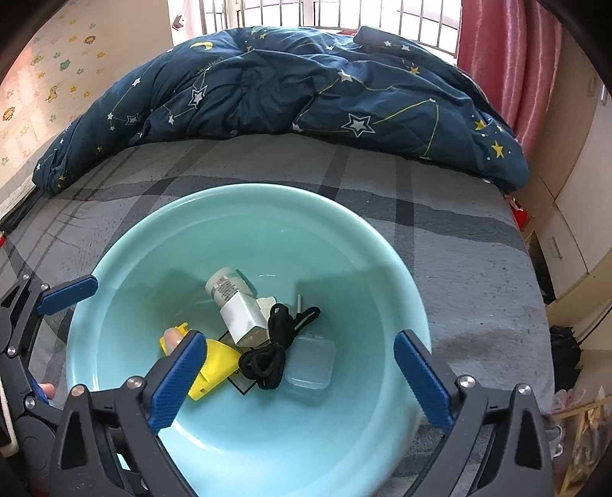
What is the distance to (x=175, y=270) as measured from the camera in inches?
8.51

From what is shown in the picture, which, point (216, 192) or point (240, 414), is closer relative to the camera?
point (240, 414)

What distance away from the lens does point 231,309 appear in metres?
0.20

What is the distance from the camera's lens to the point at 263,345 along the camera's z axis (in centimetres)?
19.6

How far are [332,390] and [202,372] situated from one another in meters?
0.12

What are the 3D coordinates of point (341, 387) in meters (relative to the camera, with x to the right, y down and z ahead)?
(0.032, 0.100, 0.173)

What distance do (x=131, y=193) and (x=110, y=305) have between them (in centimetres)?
32.5

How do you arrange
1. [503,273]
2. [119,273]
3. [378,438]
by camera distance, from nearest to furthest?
[378,438]
[119,273]
[503,273]

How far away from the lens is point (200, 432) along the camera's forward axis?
158mm

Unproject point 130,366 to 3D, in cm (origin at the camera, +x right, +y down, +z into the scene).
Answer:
(-16.2, 9.5, 16.2)

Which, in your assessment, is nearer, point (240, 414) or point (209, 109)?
point (240, 414)

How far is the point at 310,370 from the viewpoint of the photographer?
19.1 centimetres

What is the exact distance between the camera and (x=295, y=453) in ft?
0.46

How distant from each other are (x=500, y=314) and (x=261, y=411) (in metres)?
0.27

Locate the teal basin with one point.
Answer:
(126, 249)

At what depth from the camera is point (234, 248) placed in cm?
22.8

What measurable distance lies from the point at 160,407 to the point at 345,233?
0.521 feet

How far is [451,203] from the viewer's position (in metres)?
0.31

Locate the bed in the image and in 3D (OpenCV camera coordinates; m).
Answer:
[477, 267], at (0.225, 0.003, 0.239)
